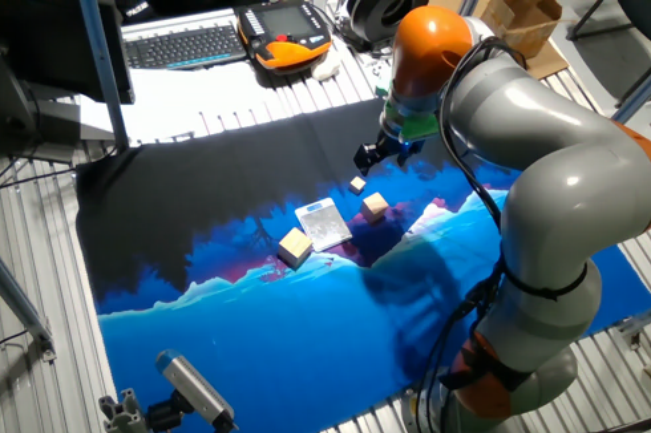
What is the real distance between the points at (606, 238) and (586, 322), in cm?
18.0
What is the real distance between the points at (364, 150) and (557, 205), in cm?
58.0
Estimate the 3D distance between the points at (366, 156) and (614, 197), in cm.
60.2
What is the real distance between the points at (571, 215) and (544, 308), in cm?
18.2
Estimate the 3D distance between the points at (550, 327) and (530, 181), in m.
0.24
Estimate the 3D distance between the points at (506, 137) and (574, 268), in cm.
20.1
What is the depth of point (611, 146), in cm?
72.7
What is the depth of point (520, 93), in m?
0.83
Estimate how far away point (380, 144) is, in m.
1.23
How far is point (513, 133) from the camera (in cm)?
82.5
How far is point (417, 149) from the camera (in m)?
1.29
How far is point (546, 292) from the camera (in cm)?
79.9
